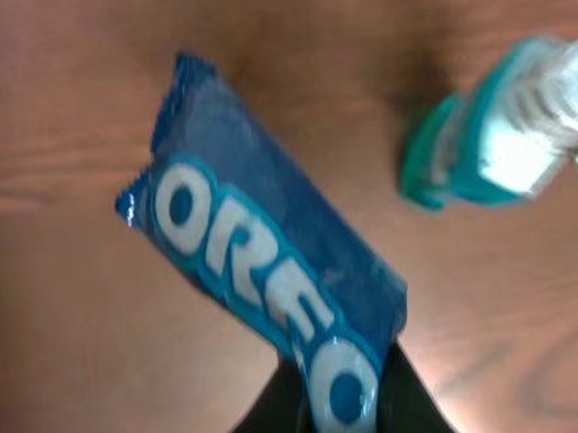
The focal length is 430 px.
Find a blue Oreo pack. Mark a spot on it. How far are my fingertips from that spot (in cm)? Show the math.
Where the fingertips would meet: pixel (333, 359), depth ≈ 9.5 cm
Blue Oreo pack: pixel (222, 202), depth ≈ 7.6 cm
Ahead = object depth - fingertip depth = 7.6 - 9.5 = -1.9 cm
Right of the fingertips ≈ -2.0 cm
Down from the fingertips ≈ -3.5 cm
Straight-line distance = √(ahead² + right² + down²) = √((-1.9)² + (-2.0)² + (-3.5)²) = 4.5 cm
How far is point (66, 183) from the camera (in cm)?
27.6
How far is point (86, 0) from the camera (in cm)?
28.0
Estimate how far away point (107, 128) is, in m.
0.28
